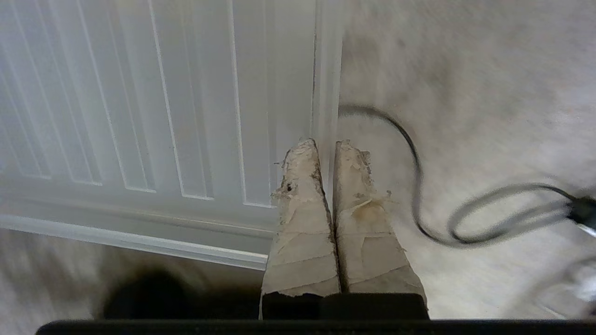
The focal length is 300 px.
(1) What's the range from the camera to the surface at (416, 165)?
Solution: 42.5 centimetres
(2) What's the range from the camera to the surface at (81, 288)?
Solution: 51.4 centimetres
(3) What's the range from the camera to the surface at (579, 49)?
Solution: 35.8 centimetres
